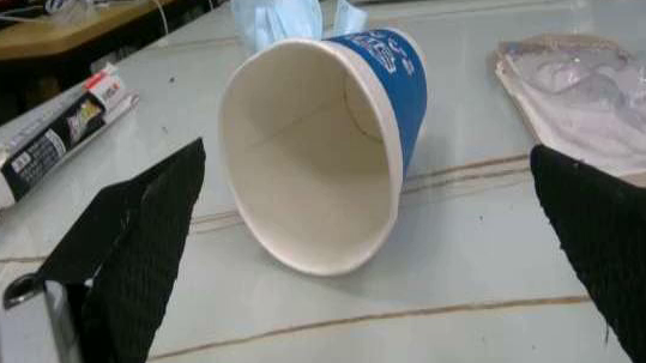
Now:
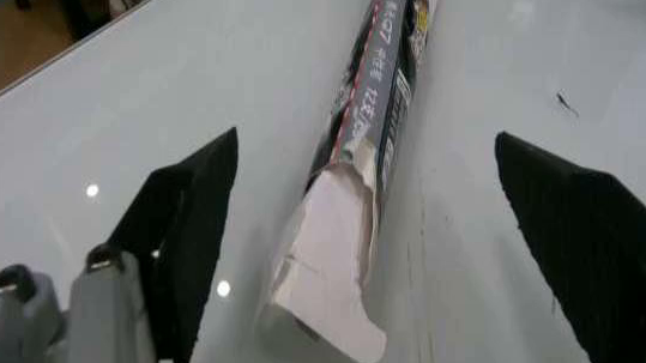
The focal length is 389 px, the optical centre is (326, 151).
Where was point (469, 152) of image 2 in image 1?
[91, 155]
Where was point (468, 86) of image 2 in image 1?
[111, 133]
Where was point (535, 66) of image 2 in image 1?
[152, 115]
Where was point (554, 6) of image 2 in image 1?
[185, 88]
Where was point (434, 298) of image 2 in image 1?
[37, 202]
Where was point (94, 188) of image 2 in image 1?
out of view
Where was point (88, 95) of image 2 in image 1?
out of view
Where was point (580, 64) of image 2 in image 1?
[175, 107]
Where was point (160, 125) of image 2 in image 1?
out of view
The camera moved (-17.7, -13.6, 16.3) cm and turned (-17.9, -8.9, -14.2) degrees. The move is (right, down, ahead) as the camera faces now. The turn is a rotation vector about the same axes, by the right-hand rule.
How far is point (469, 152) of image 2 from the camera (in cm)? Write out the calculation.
Match in image 1: (91, 155)
Lens distortion: small
Corrected for the turn = (91, 155) rotated by (17.9, 8.9, 14.2) degrees = (175, -16)
Shift in x = 175 − 469 = -294 px
Pixels from centre = 175 − 326 = -151 px
Depth = (focal length × move right − pixels from centre × move ahead) / shift = (389 × (-17.7) − (-151) × 16.3) / (-294) = (-6885.3 − (-2461.3)) / (-294) = -4424 / (-294) = 15.0 cm
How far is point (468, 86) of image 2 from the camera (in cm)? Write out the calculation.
Match in image 1: (111, 133)
Lens distortion: small, but non-square pixels can throw off triangulation
Depth by eye ≈ 17.3 cm
